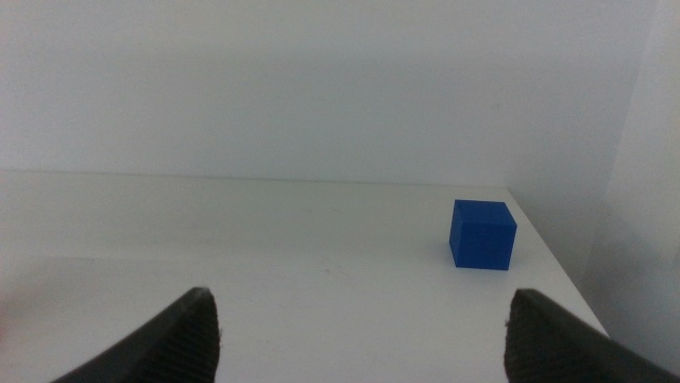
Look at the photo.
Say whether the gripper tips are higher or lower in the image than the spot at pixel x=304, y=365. Higher.
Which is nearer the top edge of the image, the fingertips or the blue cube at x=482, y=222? The blue cube at x=482, y=222.
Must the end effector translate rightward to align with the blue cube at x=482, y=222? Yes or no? Yes.
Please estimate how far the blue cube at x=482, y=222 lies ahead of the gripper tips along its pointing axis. 327 mm.
